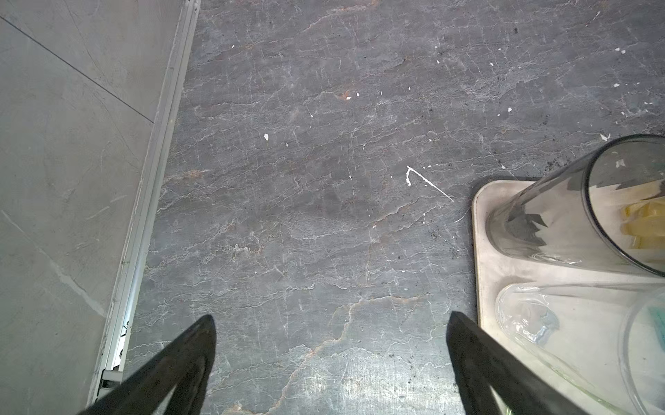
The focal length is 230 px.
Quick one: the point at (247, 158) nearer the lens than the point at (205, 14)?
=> yes
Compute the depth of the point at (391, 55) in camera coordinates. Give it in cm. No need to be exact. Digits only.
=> 35
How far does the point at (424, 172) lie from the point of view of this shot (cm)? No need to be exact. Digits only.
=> 30
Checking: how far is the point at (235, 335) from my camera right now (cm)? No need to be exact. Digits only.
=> 28
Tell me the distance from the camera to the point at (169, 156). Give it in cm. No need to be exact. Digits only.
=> 35
